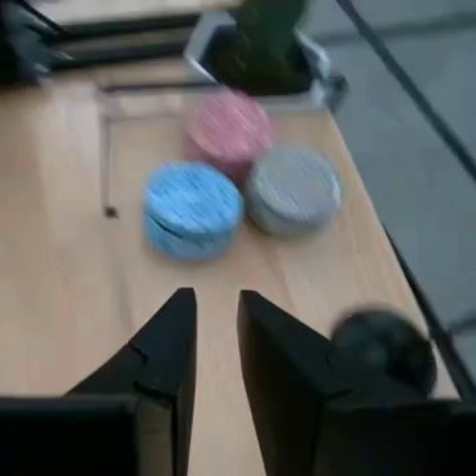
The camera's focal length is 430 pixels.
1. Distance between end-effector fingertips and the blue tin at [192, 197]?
roughly 16.1 cm
